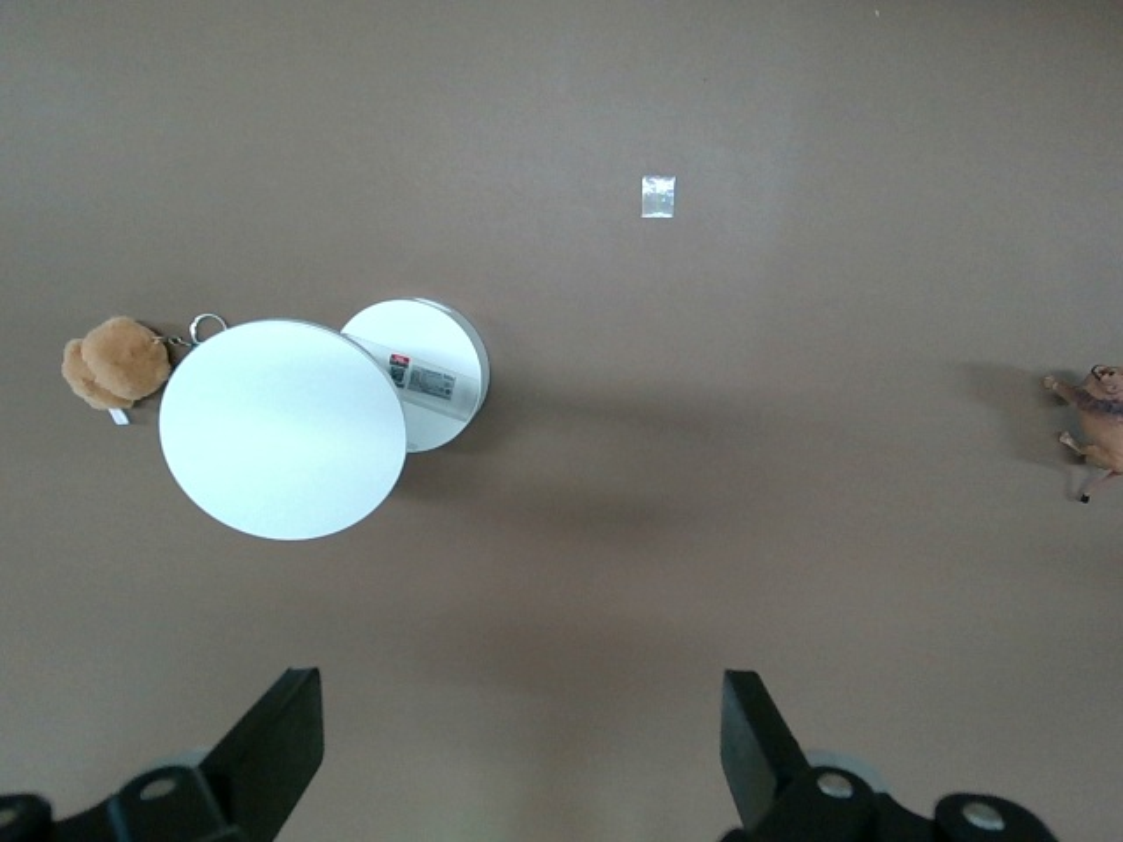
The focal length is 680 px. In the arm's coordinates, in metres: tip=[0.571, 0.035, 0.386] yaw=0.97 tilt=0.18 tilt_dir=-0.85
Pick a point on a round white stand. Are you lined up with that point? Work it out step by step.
Round white stand: pixel (283, 421)
Spot straight below the gripper: (575, 379)
Error right in the picture ≈ -0.139 m
Error up in the picture ≈ 0.020 m (measured in the arm's xy plane; from this camera angle, the point appears below the landing spot)
Picture right, in the arm's axes = (cos(yaw), sin(yaw)) = (cos(0.97), sin(0.97)) = (0.565, 0.825)
Picture up, in the arm's axes = (-sin(yaw), cos(yaw)) = (-0.825, 0.565)
Move = error right · picture right + error up · picture up = -0.139 · (0.565, 0.825) + 0.020 · (-0.825, 0.565) = (-0.095, -0.103) m
New position = tip + move = (0.571, 0.035) + (-0.095, -0.103) = (0.476, -0.068) m
Length of the move = √((-0.095)² + (-0.103)²) = 0.140 m
Lined up (within 0.02 m)? 0.140 ≥ 0.02, so no
